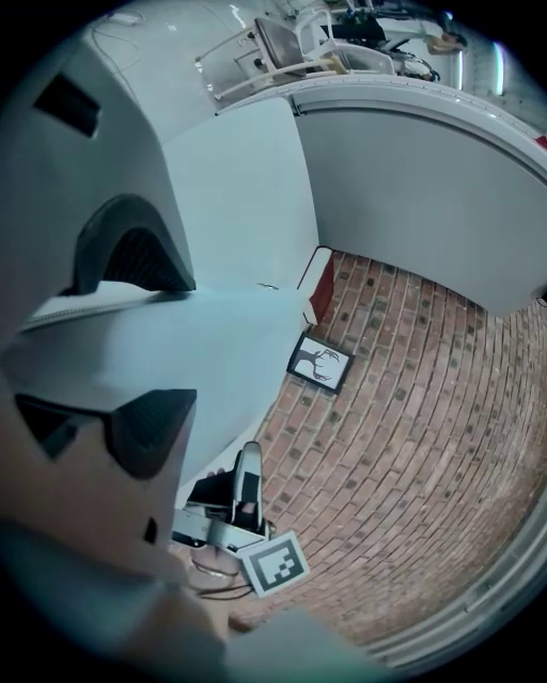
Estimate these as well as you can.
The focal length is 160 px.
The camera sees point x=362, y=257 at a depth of 62.2 centimetres.
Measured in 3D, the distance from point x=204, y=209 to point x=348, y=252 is 61.8 centimetres.
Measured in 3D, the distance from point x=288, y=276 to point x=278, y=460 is 63.1 centimetres.
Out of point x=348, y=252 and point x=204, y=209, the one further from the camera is point x=348, y=252.
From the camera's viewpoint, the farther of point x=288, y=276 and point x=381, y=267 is point x=381, y=267.
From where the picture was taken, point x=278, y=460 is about 53.4 centimetres away.
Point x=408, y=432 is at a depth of 41.6 centimetres.
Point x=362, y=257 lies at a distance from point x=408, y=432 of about 72.1 centimetres.
